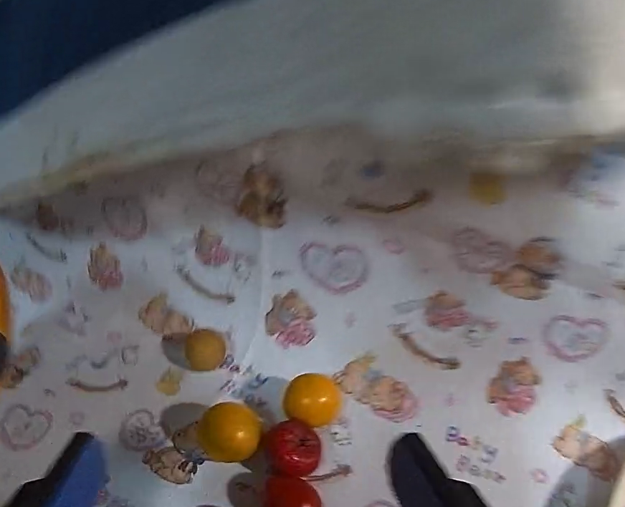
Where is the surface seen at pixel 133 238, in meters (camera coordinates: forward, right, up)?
(0.261, -0.111, 0.011)

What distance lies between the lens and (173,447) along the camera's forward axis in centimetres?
19.6

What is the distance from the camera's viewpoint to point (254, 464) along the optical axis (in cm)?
19.2

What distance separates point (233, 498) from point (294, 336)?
9.9 centimetres

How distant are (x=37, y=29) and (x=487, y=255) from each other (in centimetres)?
21.8

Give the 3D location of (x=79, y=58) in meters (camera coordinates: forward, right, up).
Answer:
(0.140, -0.085, 0.079)

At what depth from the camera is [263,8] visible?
0.357ft

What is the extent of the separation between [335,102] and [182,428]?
0.18 m

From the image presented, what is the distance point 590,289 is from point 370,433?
13.2 centimetres

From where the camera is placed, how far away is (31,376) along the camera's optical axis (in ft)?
0.74

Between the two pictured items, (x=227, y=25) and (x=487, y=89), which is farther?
(x=227, y=25)

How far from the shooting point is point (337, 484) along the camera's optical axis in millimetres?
186

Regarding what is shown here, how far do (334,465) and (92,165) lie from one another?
0.570ft

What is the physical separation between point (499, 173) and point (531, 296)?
6.4 centimetres

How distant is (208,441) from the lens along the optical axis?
0.599ft

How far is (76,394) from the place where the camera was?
21.8 centimetres

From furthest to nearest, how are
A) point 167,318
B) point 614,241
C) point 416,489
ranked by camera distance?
point 167,318 > point 614,241 > point 416,489

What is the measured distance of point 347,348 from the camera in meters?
0.24

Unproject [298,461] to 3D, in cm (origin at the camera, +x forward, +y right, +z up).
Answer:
(17.7, -0.4, -9.0)

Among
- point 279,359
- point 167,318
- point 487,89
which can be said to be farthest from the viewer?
point 167,318

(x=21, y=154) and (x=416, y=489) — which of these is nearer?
(x=416, y=489)

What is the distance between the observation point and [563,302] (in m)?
0.19
